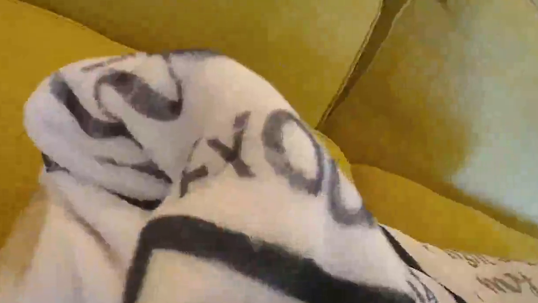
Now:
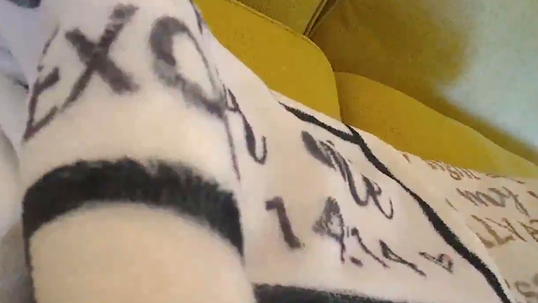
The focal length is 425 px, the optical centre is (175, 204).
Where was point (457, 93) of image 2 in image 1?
[464, 178]
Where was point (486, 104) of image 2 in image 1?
[490, 186]
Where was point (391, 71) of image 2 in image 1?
[400, 160]
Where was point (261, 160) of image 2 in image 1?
hidden
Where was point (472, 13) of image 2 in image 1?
[474, 104]
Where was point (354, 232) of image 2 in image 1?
out of view
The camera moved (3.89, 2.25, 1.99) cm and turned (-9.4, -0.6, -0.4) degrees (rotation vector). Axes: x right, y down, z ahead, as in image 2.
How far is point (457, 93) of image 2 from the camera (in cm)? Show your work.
Match in image 1: (464, 178)
Lens distortion: too large to triangulate
Estimated depth ≈ 56.0 cm
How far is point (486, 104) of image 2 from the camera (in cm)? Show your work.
Match in image 1: (490, 186)
Lens distortion: too large to triangulate
Estimated depth ≈ 57.3 cm
